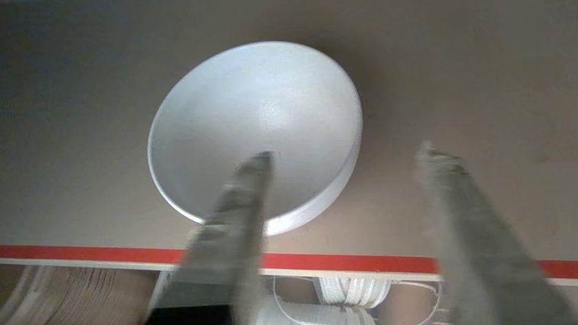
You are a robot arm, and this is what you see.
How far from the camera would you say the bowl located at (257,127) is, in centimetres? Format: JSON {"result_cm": 26.3}
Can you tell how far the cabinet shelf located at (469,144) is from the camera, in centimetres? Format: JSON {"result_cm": 24.4}
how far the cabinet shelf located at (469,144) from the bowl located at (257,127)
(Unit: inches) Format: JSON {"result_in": 5.6}
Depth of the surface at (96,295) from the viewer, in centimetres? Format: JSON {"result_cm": 43.4}
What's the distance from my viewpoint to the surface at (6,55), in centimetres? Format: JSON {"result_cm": 38.8}
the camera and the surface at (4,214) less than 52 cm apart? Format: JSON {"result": true}
